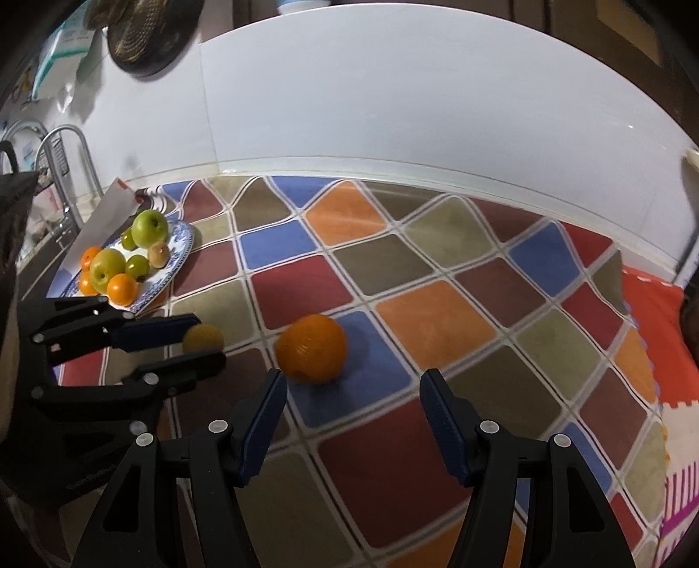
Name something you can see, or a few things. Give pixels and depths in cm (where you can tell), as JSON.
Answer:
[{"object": "sink tap", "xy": [85, 154]}, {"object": "colourful checked mat", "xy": [437, 306], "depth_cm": 19.5}]

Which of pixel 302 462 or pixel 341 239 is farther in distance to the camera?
pixel 341 239

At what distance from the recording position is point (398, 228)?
0.261m

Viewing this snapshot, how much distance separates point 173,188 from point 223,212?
4.51 inches

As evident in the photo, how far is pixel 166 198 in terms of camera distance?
332mm

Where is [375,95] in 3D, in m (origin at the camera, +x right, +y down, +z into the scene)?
(0.023, -0.205, 0.211)

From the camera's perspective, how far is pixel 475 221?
23.4 cm

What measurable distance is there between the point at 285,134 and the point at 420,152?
0.505 feet

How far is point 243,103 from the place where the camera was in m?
0.240

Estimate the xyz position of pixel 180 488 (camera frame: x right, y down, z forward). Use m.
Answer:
(-0.097, 0.105, 0.100)

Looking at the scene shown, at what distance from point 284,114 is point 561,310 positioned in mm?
348

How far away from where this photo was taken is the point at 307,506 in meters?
0.104

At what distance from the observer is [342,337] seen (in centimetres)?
14.1

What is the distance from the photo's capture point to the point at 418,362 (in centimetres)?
16.2

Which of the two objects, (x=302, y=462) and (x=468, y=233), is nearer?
(x=302, y=462)

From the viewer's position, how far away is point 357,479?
114mm

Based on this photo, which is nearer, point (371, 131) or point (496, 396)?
point (496, 396)

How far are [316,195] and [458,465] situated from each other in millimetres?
270
